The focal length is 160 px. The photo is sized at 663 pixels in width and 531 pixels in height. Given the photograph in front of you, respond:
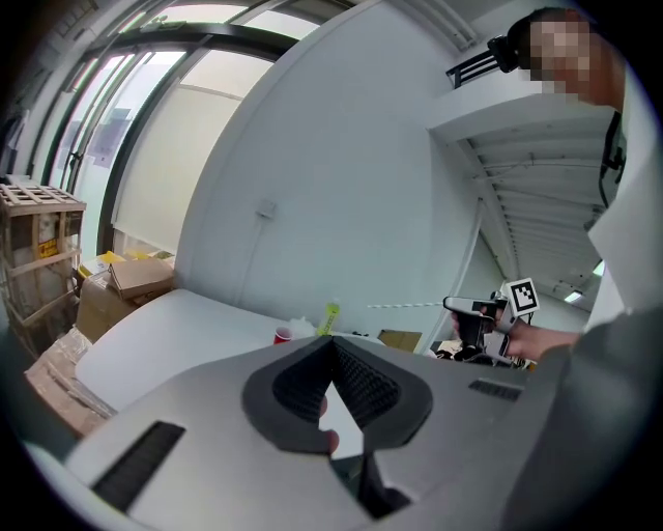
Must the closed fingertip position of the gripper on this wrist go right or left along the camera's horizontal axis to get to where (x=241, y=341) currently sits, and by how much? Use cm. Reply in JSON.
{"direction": "left", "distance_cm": 33.6}

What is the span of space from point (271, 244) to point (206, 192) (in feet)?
1.352

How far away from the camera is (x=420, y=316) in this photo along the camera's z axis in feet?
4.413

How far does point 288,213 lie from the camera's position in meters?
0.754

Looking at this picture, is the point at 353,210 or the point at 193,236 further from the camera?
the point at 353,210

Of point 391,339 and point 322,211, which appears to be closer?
point 322,211

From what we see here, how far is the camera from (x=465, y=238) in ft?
4.684

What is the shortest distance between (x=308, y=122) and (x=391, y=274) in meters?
1.077

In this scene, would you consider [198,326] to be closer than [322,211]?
Yes

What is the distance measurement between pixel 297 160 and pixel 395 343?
1557mm

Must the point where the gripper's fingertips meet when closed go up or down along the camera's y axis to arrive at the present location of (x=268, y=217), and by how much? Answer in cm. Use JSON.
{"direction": "up", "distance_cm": 28.6}

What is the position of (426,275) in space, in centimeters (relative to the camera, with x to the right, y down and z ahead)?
(81.9, 9.5, 123.9)

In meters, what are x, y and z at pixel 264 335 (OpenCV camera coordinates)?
(-0.276, 0.292, 0.581)

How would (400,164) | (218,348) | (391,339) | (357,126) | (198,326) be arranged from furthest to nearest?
1. (391,339)
2. (400,164)
3. (357,126)
4. (198,326)
5. (218,348)

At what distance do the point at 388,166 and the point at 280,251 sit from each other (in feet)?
2.825

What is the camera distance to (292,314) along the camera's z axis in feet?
2.877

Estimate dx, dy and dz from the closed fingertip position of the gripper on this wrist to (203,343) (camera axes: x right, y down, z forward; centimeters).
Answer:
(-42.4, 20.4, 28.0)

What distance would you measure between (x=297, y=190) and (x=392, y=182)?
0.615 meters

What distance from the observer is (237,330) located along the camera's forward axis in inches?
21.09

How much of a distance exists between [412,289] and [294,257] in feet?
3.225

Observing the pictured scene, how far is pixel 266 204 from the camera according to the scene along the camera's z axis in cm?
69.1

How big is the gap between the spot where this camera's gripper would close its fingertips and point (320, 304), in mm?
840

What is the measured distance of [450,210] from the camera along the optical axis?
1208 mm

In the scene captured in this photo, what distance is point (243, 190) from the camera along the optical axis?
0.654 m

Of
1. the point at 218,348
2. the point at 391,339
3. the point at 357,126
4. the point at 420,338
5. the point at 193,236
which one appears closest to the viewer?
the point at 218,348

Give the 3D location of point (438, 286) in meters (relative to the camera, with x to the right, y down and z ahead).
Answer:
(1.055, 0.222, 1.367)

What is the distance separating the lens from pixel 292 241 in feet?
2.597
